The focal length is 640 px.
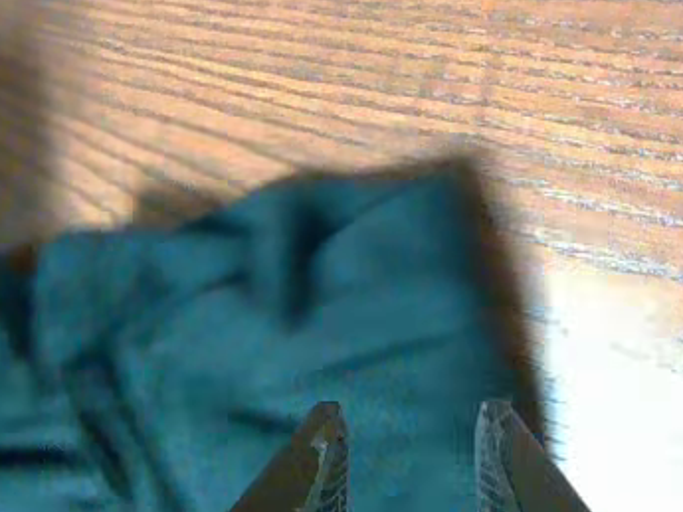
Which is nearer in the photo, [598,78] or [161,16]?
[598,78]

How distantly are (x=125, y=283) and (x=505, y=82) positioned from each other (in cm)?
19.2

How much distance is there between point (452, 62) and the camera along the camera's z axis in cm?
22.3

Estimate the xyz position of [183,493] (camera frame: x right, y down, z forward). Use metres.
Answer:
(-0.069, 0.105, 0.299)

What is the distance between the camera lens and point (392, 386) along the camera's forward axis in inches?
9.12

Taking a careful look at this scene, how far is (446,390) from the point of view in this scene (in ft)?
0.725

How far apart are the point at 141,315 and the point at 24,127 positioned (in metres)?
0.142

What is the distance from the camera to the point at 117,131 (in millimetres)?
323

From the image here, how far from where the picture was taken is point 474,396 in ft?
0.714

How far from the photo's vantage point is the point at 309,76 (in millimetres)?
258

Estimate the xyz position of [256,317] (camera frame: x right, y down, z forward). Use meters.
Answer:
(-0.033, 0.024, 0.264)

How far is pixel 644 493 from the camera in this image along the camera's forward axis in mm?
196

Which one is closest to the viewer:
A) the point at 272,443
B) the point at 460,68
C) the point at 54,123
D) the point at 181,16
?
the point at 460,68

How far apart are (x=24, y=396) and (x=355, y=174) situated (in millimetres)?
195

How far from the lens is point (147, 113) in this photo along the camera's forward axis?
311 mm

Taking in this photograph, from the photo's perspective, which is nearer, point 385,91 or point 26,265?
point 385,91

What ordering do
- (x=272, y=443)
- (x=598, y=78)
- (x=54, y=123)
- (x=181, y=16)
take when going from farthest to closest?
1. (x=54, y=123)
2. (x=181, y=16)
3. (x=272, y=443)
4. (x=598, y=78)

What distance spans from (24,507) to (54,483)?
0.018 m

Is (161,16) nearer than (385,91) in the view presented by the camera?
No

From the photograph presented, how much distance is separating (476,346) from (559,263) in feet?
0.131

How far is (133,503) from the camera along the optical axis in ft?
1.032

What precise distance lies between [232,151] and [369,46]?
0.078 meters

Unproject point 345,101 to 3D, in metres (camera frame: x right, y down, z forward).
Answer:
(0.002, -0.060, 0.249)
